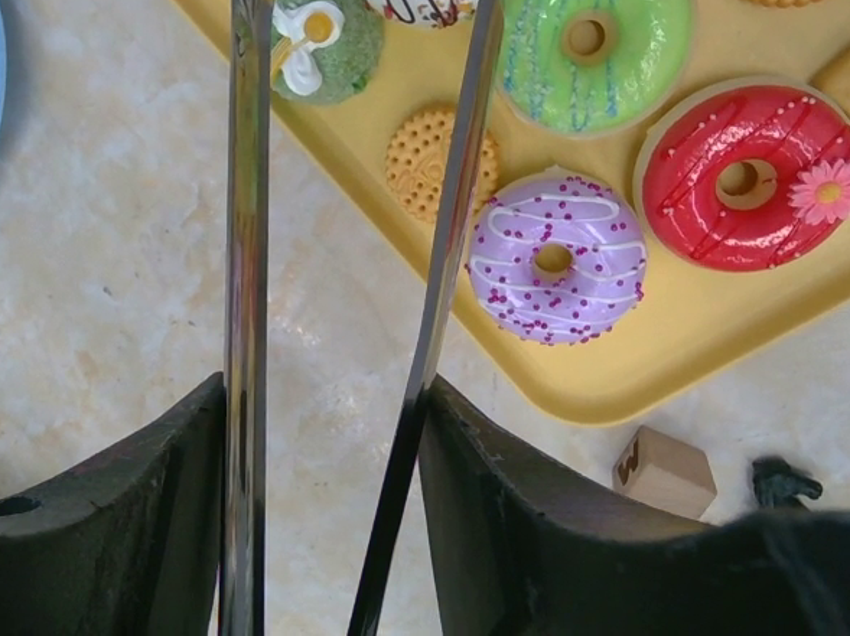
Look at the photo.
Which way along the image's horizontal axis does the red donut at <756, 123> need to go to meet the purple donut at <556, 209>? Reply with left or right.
Left.
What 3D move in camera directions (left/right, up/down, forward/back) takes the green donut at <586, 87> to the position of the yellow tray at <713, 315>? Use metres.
Right by 0.068 m; down by 0.079 m; forward by 0.041 m.
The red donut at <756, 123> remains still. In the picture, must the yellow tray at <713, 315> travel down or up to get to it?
Up.
